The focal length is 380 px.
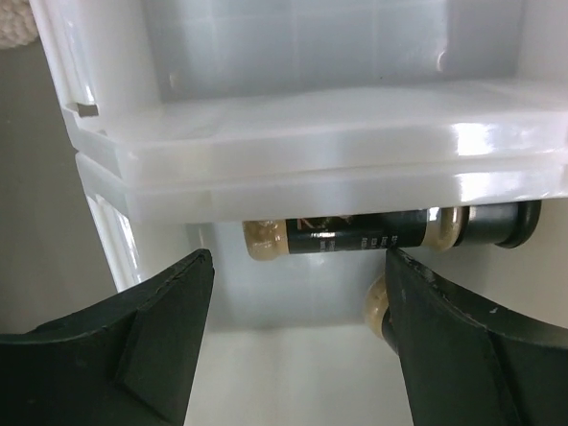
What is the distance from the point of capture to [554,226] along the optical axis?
155 mm

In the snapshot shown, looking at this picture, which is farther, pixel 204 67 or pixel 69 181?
pixel 69 181

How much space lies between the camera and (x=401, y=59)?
0.147m

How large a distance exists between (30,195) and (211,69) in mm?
105

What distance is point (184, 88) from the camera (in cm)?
15.4

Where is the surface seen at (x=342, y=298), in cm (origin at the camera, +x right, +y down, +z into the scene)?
(3.0, 4.4, 19.2)

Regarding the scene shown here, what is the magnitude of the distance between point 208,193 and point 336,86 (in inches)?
3.40

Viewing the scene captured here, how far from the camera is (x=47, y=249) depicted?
0.188m

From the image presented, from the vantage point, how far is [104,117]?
0.400 feet

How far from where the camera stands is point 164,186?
0.092 metres

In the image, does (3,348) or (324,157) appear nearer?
(3,348)

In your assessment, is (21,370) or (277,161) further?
(277,161)

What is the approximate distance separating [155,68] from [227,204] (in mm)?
89

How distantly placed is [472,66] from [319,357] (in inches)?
5.95

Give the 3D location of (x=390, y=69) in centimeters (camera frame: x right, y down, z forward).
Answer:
(4.3, -5.8, 14.8)

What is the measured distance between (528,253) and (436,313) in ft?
0.353

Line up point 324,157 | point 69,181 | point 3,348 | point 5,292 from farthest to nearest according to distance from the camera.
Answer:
1. point 5,292
2. point 69,181
3. point 324,157
4. point 3,348

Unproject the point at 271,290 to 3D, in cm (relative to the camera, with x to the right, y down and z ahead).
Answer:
(-0.6, 3.9, 19.1)

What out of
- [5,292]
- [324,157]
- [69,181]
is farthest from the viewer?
[5,292]

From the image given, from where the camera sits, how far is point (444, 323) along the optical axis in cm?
8.5

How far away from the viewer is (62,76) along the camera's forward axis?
0.117 metres

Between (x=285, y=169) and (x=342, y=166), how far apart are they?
0.51 inches

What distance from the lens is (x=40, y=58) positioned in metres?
0.153
